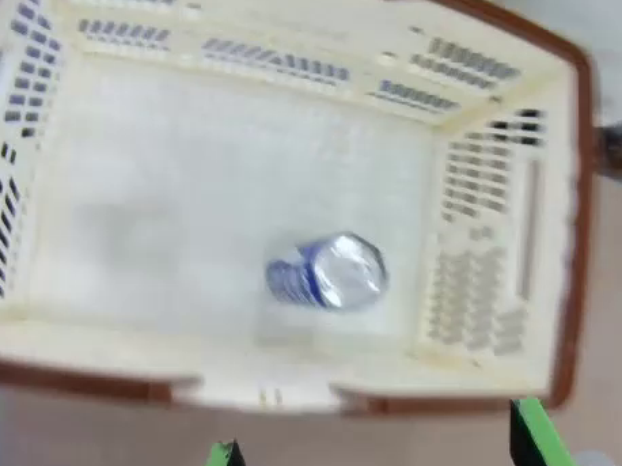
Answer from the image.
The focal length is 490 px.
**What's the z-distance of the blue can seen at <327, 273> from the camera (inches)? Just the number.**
12.4

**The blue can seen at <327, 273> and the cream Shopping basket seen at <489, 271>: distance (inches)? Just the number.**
5.6

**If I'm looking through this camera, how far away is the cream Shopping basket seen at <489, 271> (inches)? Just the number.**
14.6

